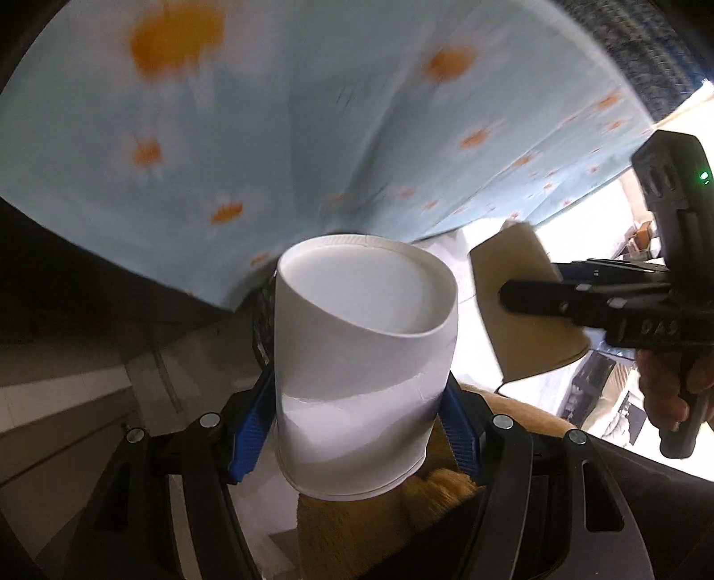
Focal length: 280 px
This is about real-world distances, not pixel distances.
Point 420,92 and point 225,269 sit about 9.2 in from each other.
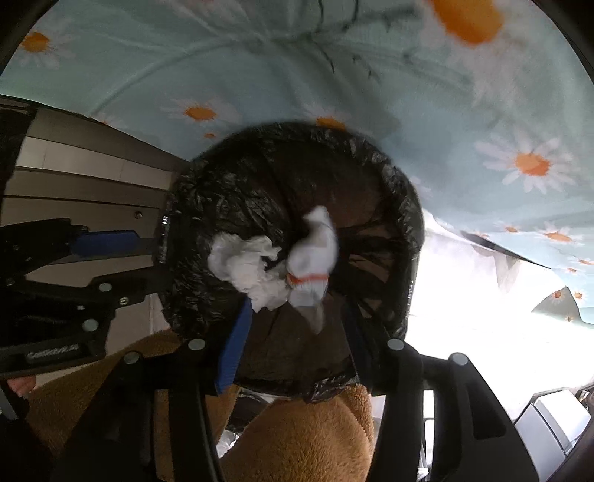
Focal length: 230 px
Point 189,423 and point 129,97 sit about 6.7 in from each other.
